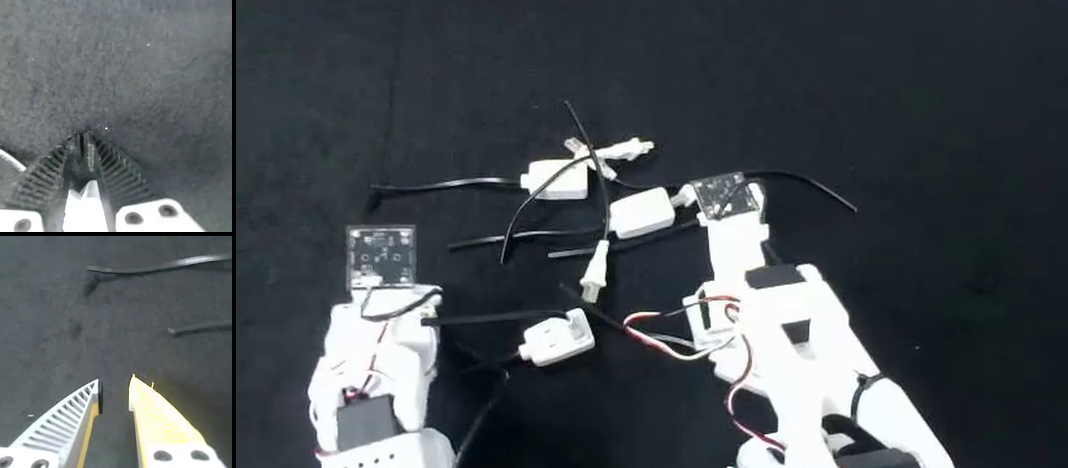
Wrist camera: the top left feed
Operator: The surface at (x=13, y=74) closer than 0.08 m to the lens? Return a boolean.
Robot: false
Operator: Where along the depth axis is the white two-prong plug at (x=83, y=200), counting from the camera?
Robot: 0.128 m
Operator: checking depth order, the surface at (x=11, y=198) or the surface at (x=147, y=120) nearer the camera?
Robot: the surface at (x=11, y=198)
